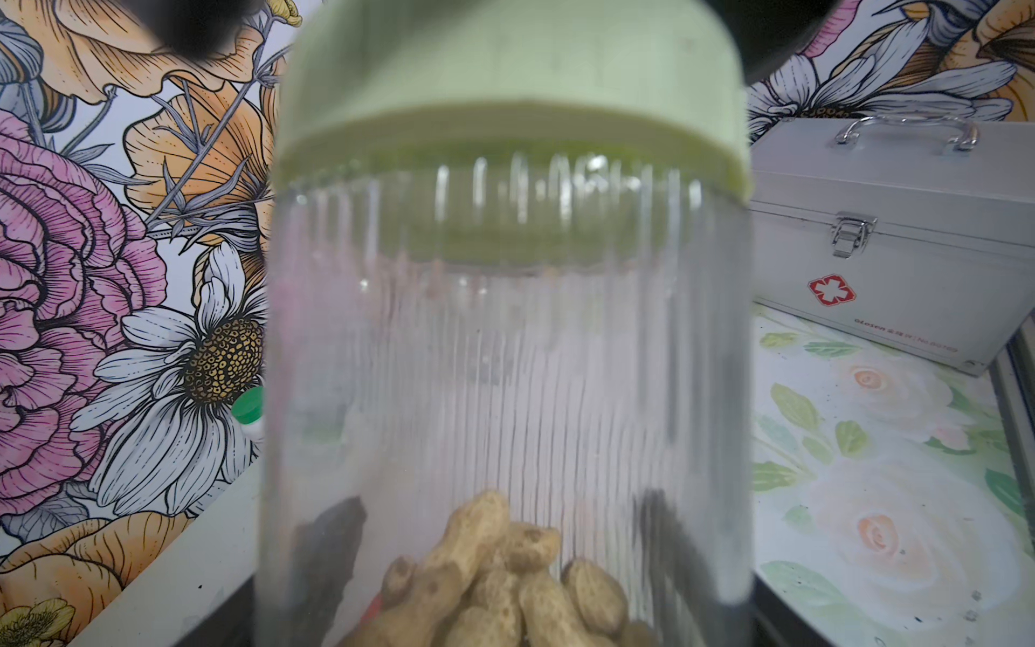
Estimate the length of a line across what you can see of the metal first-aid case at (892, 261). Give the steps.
Actual span ≈ 22.5 cm
Edge pixels: (891, 346), (895, 121)
Span in pixels = √((895 - 891)² + (346 - 121)²) = 225 px
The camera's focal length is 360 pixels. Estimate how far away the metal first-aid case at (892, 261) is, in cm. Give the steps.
Depth = focal length × actual span / span in pixels = 360 × 22.5 / 225 = 36.0 cm
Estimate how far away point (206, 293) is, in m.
0.424
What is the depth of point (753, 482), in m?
0.327
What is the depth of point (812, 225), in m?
0.380
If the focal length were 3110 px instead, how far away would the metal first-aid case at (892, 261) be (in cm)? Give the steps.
Depth = focal length × actual span / span in pixels = 3110 × 22.5 / 225 = 311.0 cm
